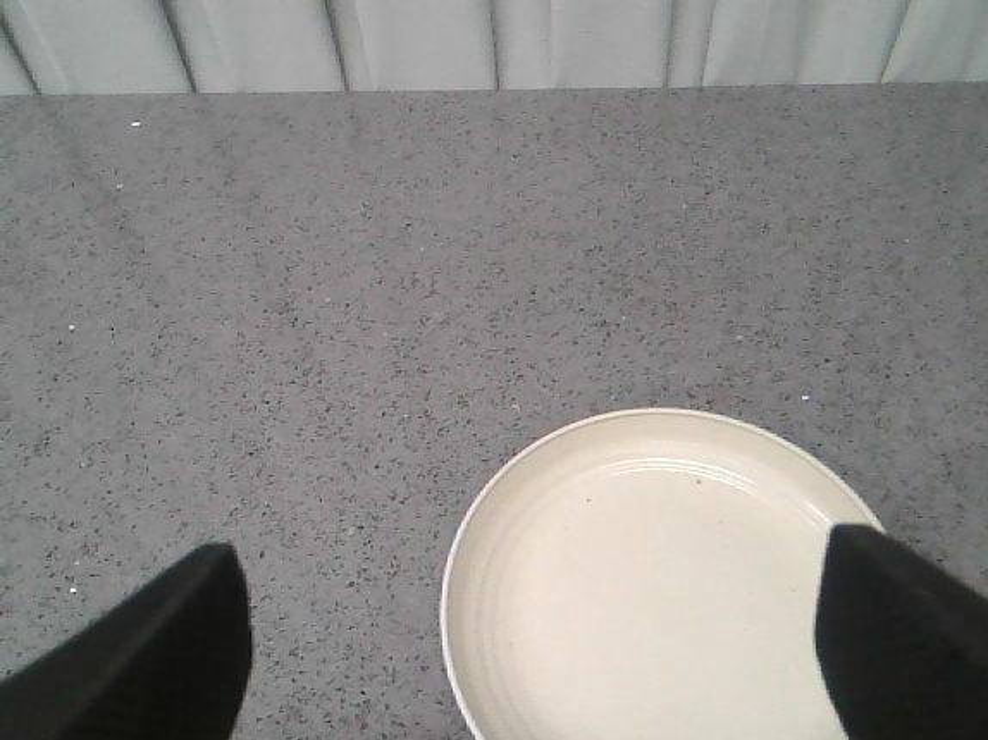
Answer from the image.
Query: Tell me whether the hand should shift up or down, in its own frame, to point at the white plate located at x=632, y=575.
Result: It's down in the gripper's frame.
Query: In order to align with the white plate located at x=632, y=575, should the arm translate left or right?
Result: I'm going with right.
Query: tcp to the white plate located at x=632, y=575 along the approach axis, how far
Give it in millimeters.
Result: About 222 mm along the axis.
